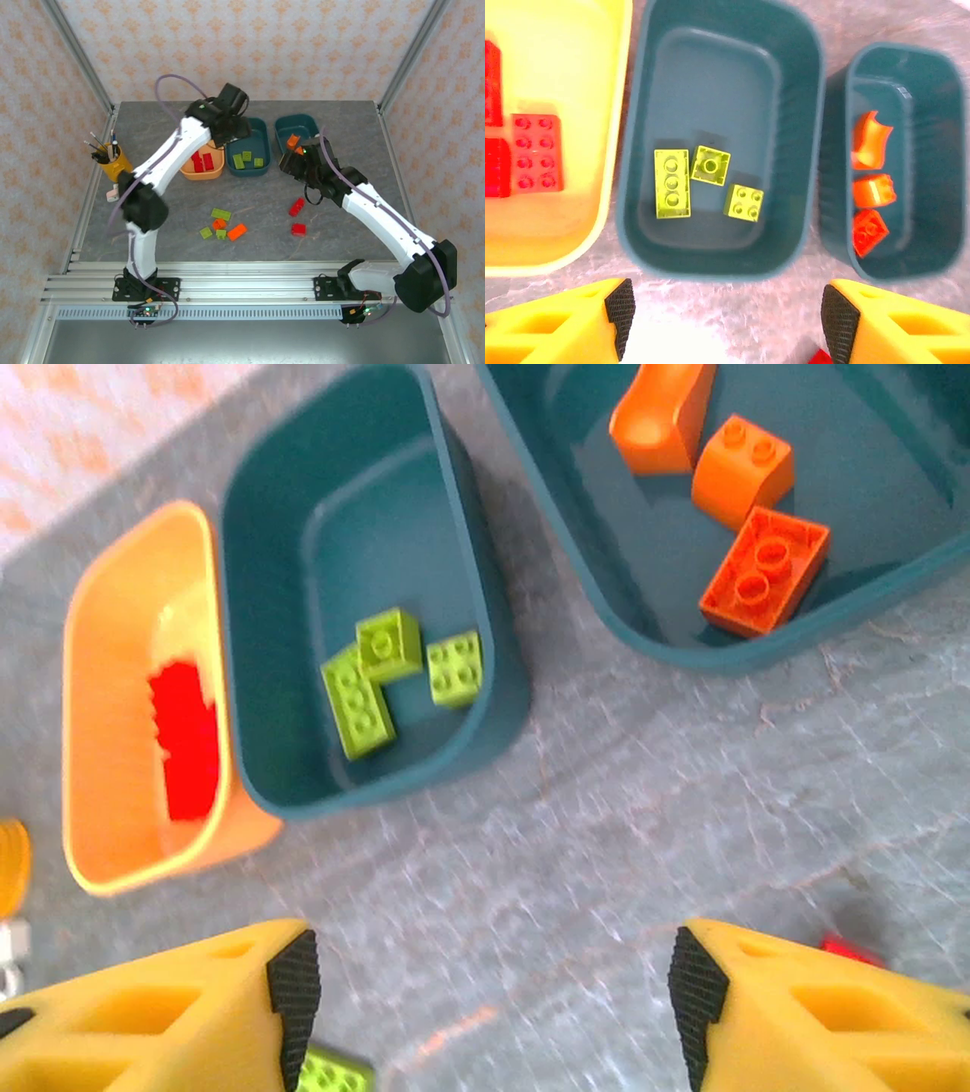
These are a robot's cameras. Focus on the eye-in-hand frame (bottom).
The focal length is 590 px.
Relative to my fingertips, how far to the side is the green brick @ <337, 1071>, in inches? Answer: 3.3 inches to the left
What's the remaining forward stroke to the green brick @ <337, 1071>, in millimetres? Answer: 136 millimetres
